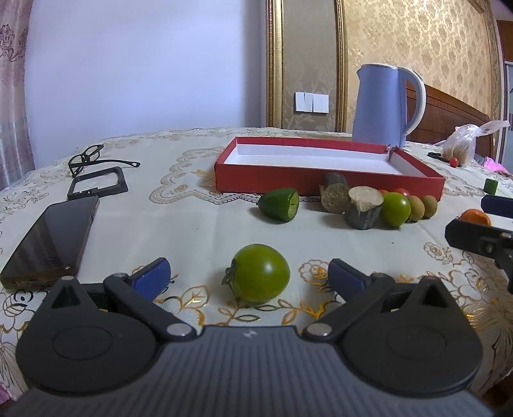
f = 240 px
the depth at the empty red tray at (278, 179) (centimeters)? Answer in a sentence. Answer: Relative to the camera, the empty red tray at (278, 179) sits at a depth of 26.5 centimeters.
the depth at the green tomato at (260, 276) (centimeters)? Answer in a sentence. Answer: Relative to the camera, the green tomato at (260, 276) sits at a depth of 12.1 centimeters.
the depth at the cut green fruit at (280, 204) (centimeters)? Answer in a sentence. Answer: Relative to the camera, the cut green fruit at (280, 204) sits at a depth of 21.0 centimeters.
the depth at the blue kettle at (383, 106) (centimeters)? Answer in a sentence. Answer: Relative to the camera, the blue kettle at (383, 106) sits at a depth of 48.0 centimeters.
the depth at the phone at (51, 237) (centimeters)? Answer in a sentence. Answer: Relative to the camera, the phone at (51, 237) sits at a depth of 16.2 centimeters.
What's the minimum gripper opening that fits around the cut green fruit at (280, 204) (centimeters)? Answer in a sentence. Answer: The cut green fruit at (280, 204) has a width of 3.7 centimeters.
